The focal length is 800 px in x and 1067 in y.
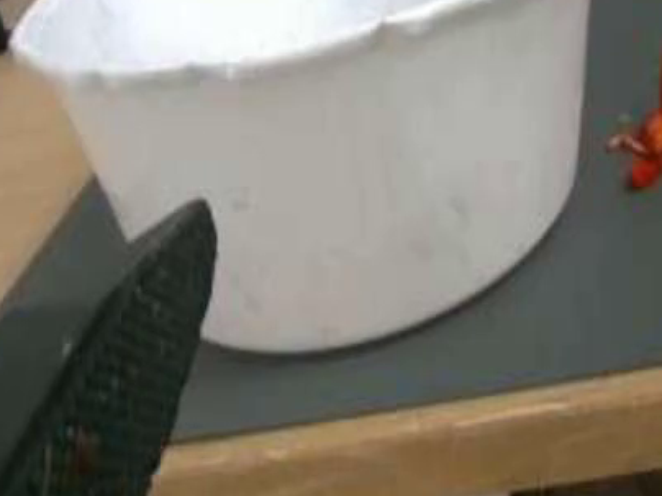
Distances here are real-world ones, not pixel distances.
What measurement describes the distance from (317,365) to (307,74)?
9.2 centimetres

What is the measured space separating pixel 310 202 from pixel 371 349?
54mm

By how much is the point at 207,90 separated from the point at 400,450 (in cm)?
10.9

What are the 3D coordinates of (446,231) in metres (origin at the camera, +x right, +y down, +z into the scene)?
(0.042, -0.004, 0.289)

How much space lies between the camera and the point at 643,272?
28.9 centimetres

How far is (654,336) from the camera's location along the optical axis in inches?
10.46

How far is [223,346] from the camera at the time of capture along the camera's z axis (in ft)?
1.081

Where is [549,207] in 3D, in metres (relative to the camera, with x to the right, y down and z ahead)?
(0.088, -0.012, 0.315)

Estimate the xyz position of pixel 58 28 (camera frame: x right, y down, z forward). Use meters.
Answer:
(-0.108, -0.067, 0.342)

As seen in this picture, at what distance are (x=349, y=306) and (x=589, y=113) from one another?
0.534ft

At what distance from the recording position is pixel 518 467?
27.5 centimetres

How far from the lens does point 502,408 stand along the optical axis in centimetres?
26.7

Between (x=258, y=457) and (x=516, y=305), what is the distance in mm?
100

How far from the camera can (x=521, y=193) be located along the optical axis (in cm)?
30.0

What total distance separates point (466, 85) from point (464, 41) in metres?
0.013

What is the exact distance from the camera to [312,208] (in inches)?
10.95

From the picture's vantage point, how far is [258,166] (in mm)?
272

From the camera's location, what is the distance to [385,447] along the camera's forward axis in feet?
0.911
